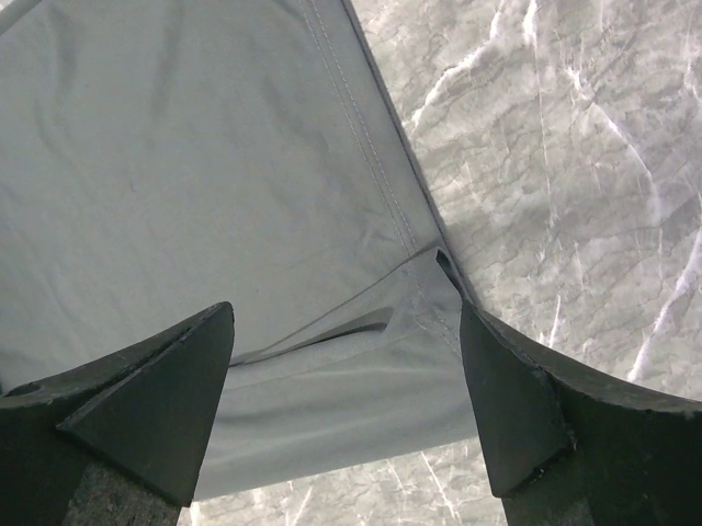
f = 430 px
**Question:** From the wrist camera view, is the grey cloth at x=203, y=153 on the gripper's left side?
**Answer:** Yes

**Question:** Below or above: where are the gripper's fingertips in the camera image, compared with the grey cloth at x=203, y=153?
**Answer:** Below

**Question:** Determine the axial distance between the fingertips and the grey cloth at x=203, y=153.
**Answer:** Roughly 12.7 centimetres

